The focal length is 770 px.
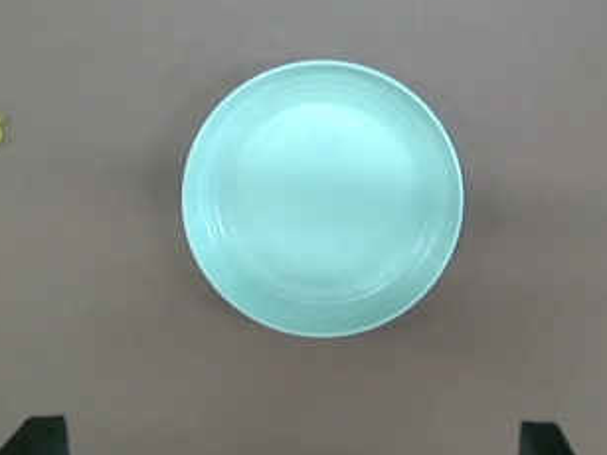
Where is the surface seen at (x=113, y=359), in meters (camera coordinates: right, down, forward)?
(-0.143, 0.099, 0.602)

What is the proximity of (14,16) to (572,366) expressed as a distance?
1.604ft

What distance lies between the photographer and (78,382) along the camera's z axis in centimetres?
60.7

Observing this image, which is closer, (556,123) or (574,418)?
(556,123)

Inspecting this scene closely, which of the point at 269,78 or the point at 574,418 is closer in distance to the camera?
the point at 269,78

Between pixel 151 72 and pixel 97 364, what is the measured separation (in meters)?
0.226

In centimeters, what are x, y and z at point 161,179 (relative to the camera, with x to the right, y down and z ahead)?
(-10.4, -3.7, 56.9)

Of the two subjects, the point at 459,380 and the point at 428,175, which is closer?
the point at 428,175

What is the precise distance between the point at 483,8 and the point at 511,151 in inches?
4.16

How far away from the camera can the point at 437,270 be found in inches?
21.75

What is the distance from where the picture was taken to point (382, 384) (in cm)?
59.7

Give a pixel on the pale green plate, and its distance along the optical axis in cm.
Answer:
(325,196), 56.2 cm

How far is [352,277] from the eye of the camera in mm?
572

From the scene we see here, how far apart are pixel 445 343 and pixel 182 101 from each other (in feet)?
0.877

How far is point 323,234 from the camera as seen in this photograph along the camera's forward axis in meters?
0.568

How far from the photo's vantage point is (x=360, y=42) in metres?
0.541

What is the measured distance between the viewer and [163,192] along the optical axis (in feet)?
1.875

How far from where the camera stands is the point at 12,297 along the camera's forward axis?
594 millimetres
